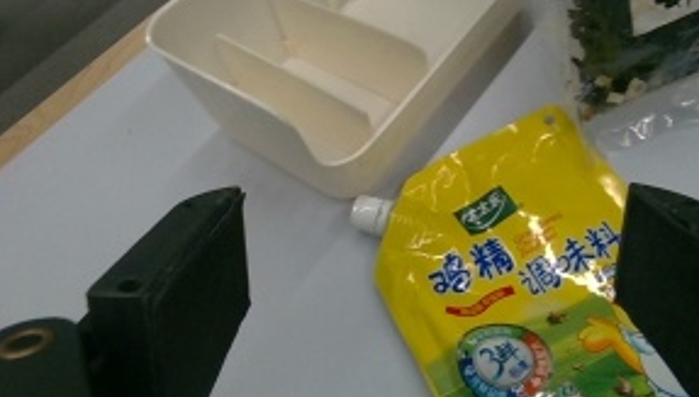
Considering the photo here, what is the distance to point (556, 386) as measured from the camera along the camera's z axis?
0.22m

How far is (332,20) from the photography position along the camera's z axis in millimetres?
330

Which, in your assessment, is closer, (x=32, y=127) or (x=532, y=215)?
(x=532, y=215)

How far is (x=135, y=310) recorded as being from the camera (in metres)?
0.07

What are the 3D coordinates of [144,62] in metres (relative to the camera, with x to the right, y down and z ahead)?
(-0.165, -0.111, 0.434)

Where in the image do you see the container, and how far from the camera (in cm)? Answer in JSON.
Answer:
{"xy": [264, 125], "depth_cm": 28.3}

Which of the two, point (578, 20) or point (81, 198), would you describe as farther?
point (81, 198)

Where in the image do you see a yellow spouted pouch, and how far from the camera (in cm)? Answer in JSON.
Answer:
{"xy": [507, 308], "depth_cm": 25.9}

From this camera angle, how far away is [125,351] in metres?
0.07

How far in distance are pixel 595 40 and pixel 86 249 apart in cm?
32.9

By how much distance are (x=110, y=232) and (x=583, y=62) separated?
1.004ft

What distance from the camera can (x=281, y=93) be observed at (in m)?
0.33

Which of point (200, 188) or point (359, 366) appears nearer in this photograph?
point (359, 366)

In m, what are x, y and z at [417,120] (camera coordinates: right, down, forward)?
(0.042, -0.047, 0.318)

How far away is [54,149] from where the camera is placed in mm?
400

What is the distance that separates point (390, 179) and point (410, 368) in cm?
11.5

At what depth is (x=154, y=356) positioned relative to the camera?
0.220 feet

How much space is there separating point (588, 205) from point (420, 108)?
0.11 m

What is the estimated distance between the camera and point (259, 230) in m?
0.33
